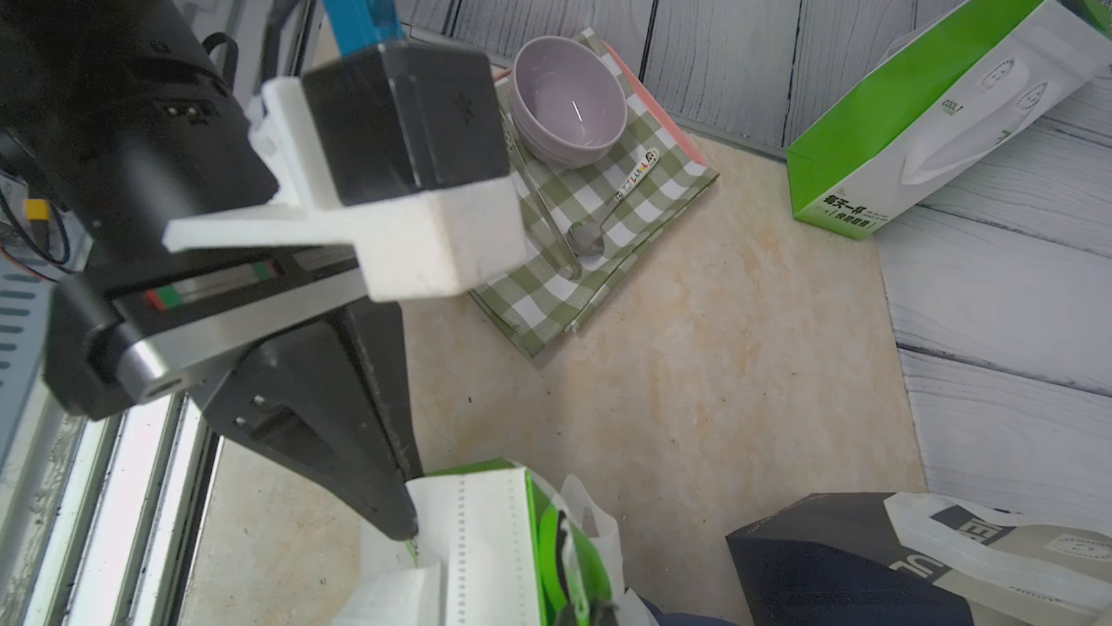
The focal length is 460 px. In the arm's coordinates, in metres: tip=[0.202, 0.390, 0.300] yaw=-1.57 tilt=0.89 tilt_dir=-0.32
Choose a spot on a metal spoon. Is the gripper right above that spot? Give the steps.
Metal spoon: at (584, 240)
Spot straight below the gripper: (451, 560)
Error right in the image ≈ 0.088 m
Error up in the image ≈ 0.256 m
Image right, in the arm's axes = (cos(yaw), sin(yaw)) = (cos(-1.57), sin(-1.57)) = (0.001, -1.000)
Image up, in the arm's axes = (-sin(yaw), cos(yaw)) = (1.000, 0.001)
Move = error right · image right + error up · image up = 0.088 · (0.001, -1.000) + 0.256 · (1.000, 0.001) = (0.256, -0.088) m
Goal = tip + move = (0.202, 0.390) + (0.256, -0.088) = (0.458, 0.302) m
Length of the move = √(0.256² + (-0.088)²) = 0.271 m
Lined up (within 0.02 m)? 0.271 ≥ 0.02, so no
